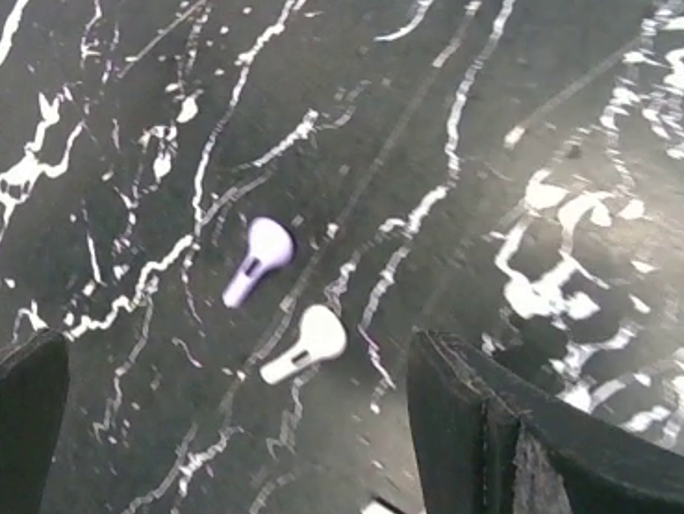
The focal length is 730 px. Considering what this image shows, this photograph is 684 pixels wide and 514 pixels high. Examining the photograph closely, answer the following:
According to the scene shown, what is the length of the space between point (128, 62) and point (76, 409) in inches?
5.20

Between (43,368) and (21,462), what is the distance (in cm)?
2.0

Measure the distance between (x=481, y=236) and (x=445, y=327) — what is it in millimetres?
30

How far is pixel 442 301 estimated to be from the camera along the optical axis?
0.752 feet

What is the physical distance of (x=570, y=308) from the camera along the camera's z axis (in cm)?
21.8

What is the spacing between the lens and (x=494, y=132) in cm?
22.6

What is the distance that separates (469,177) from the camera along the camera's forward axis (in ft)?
0.747

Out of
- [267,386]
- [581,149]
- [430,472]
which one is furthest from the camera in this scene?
[267,386]

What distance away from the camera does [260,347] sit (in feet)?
0.809

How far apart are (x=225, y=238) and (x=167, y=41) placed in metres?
0.076

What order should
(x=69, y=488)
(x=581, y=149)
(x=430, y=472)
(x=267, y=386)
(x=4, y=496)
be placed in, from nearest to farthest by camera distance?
(x=4, y=496), (x=430, y=472), (x=581, y=149), (x=267, y=386), (x=69, y=488)

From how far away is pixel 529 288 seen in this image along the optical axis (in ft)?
0.728

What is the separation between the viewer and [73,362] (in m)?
0.270

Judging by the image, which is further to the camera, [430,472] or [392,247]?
[392,247]

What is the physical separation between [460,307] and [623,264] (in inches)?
1.87

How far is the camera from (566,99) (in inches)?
8.67

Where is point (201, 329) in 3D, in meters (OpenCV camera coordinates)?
(-0.050, 0.025, 0.254)

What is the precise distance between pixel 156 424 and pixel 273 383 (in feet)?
0.162

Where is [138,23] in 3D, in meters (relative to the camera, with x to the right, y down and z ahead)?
(-0.076, -0.087, 0.264)

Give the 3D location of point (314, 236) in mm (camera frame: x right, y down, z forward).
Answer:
(-10, -7, 242)

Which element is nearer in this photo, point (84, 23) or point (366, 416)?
point (366, 416)

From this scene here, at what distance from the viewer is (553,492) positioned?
0.080 metres
